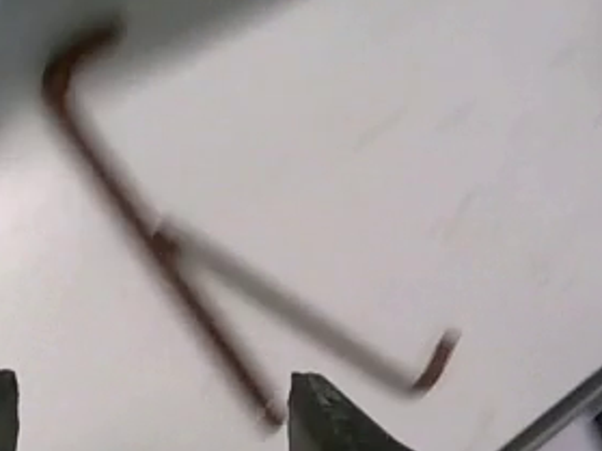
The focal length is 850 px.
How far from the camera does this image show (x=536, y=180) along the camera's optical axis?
0.442 meters

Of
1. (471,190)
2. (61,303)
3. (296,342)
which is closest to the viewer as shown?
(61,303)

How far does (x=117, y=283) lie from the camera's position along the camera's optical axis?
0.336m

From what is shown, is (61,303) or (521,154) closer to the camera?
(61,303)

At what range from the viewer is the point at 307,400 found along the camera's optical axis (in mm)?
129

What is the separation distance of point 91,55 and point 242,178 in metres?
0.082

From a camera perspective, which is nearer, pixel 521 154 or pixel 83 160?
pixel 83 160

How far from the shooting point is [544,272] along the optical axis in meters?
0.434

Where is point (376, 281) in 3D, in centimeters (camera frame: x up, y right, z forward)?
(-2.6, 3.3, 39.0)

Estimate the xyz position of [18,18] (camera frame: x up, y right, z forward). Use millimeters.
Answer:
(84, -114, 337)

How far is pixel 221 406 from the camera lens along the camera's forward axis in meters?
0.347

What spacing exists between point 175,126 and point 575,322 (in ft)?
0.727

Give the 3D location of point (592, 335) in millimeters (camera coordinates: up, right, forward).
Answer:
(-56, 143, 440)

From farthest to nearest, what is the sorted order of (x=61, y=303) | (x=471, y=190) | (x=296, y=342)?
(x=471, y=190) > (x=296, y=342) > (x=61, y=303)

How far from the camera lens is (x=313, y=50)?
1.304 feet

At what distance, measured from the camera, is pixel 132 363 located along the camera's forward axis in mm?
333

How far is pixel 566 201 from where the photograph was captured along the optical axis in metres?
0.448

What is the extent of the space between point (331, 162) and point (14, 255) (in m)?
0.149

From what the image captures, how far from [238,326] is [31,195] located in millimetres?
101

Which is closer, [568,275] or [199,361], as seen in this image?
[199,361]

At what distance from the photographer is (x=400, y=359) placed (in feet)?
1.275

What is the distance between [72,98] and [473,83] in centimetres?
20.0

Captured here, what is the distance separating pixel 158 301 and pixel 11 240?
64 millimetres
